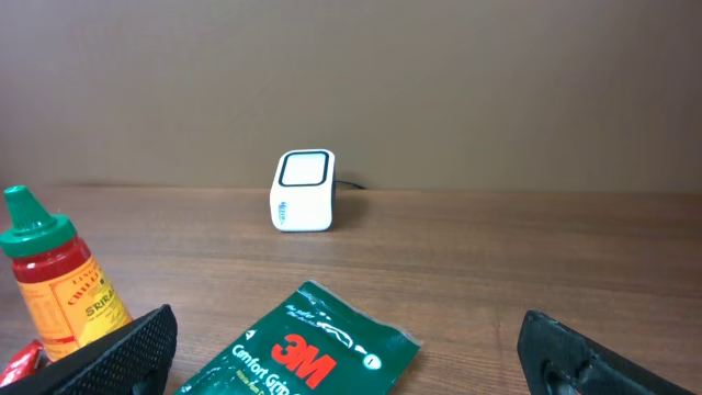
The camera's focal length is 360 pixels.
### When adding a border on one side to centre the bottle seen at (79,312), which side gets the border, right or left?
left

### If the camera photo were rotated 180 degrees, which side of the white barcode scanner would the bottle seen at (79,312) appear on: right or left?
right

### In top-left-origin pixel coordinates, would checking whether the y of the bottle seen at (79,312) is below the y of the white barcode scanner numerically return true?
no

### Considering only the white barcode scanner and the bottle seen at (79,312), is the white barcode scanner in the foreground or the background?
the background

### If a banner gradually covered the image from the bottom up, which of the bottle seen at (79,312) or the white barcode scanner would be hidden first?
the bottle

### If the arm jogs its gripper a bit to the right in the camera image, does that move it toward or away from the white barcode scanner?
away from

